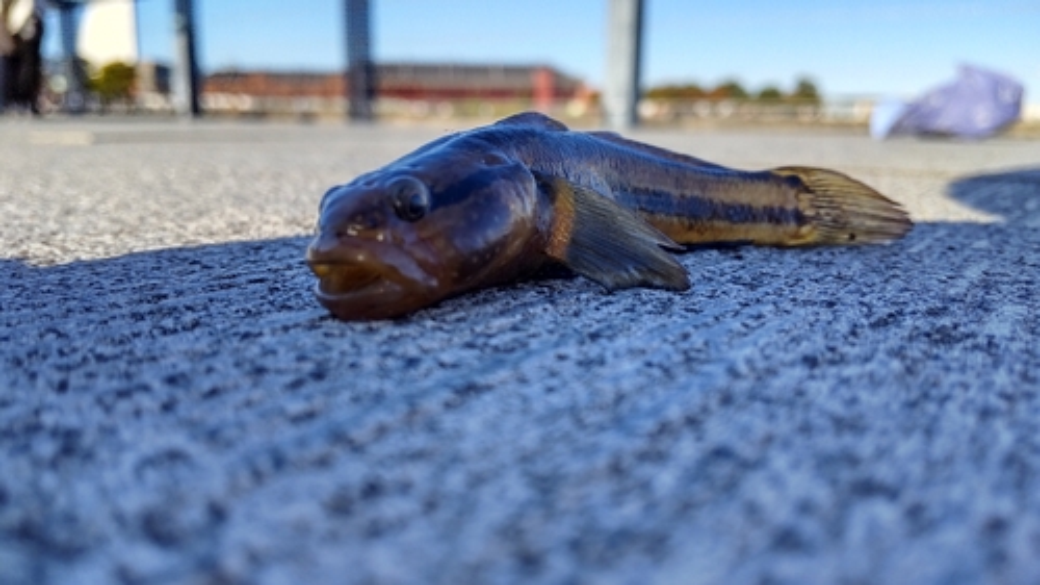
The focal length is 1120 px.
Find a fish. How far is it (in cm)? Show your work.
Location: (564, 217)
Edge pixels: (315, 234), (897, 205)
Apparent span = sqrt((897 - 315)^2 + (234 - 205)^2) = 583 px
Physical span: about 12.5 cm
Distance = focal length * physical span / apparent span = 1120 * 12.5 / 583 = 24.0 cm
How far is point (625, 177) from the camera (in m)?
0.272
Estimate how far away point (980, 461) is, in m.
0.168
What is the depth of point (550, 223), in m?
0.239
